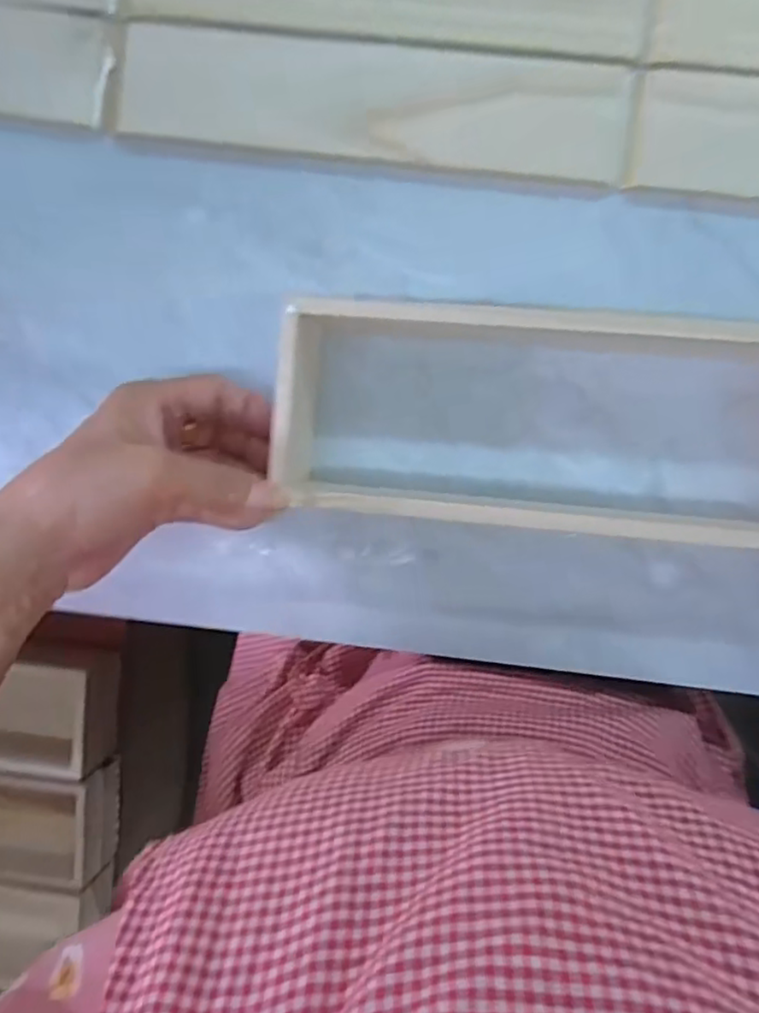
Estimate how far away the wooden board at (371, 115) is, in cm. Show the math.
Edge pixels: (122, 79), (627, 128)
Physical size ~ 27.3 cm
Size in the image = sqrt((627 - 122)**2 + (128 - 79)**2) = 507 px
Focal length ~ 650 px
Distance = focal length * physical size / size in the image = 650 * 27.3 / 507 = 35.0 cm
